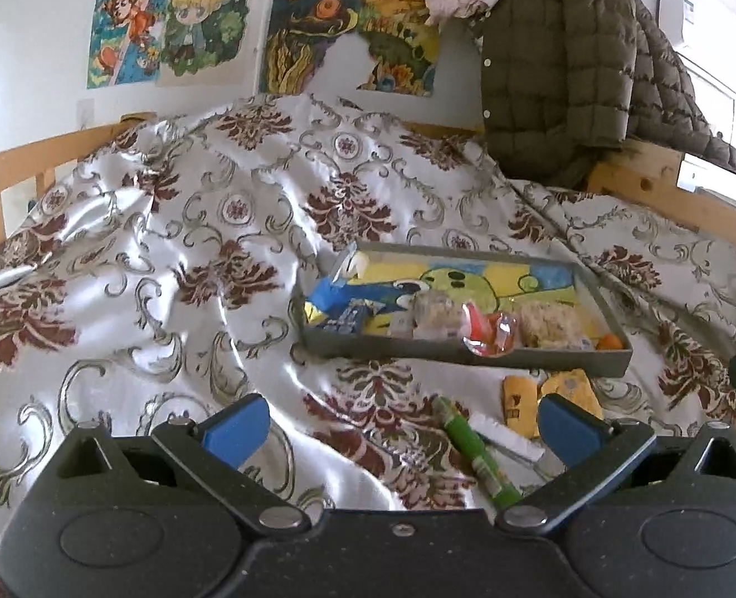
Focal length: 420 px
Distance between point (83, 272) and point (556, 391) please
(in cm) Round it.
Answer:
49 centimetres
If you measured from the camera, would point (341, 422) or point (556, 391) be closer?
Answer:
point (341, 422)
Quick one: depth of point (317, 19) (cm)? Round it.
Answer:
99 centimetres
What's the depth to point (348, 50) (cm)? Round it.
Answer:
106 centimetres
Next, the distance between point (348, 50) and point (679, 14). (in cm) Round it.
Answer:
132 centimetres
